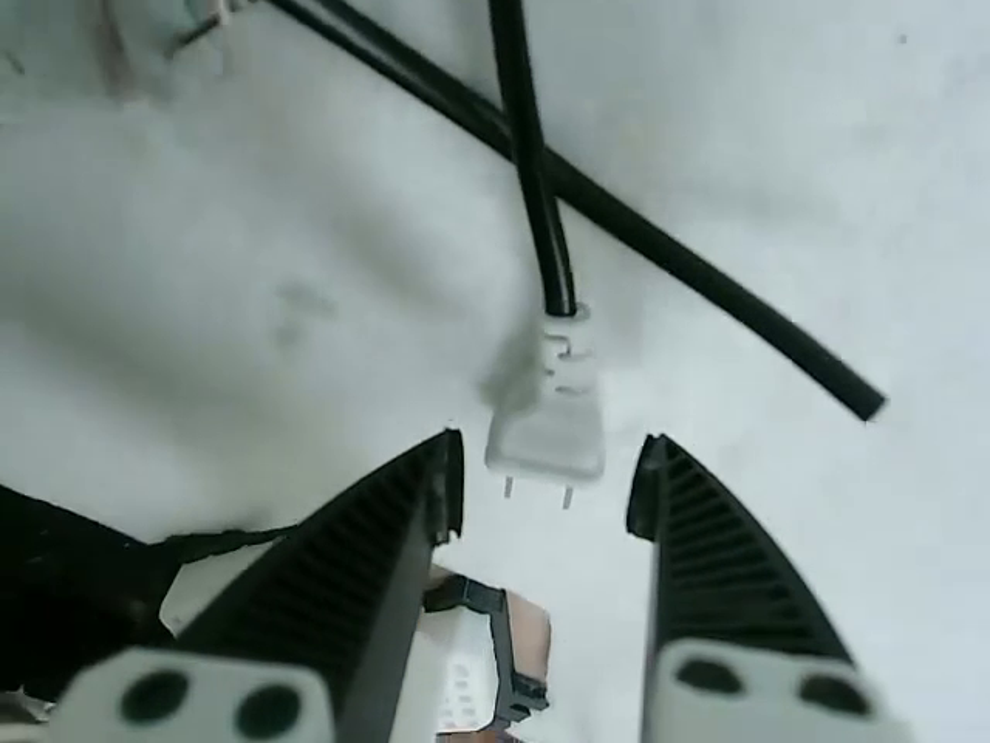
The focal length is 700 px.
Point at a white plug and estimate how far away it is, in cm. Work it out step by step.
Location: (548, 432)
Opposite edges: (545, 316), (545, 479)
Size in the image = 479 − 316 = 163 px
Physical size ≈ 3.1 cm
Depth = focal length × physical size ÷ size in the image = 700 × 3.1 ÷ 163 = 13.3 cm
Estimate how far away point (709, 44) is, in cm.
9.4
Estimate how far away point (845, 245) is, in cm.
11.1
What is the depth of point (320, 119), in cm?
11.1
